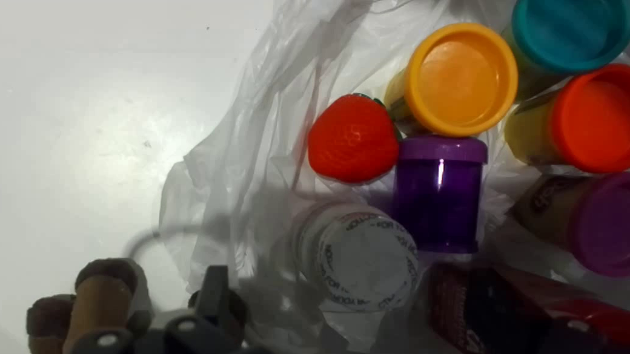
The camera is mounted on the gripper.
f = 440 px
Can I get the width of the red strawberry? (Unit: centimeters) Digits only.
4.5
i need the depth for the red strawberry
(Unit: centimeters) Digits only.
21.7
How far from the camera would you say the white bottle is? (Unit: centimeters) Digits only.
17.7
Tell me how far into the scene the purple jar sits, measured from the camera. (Unit: centimeters) Digits only.
22.3
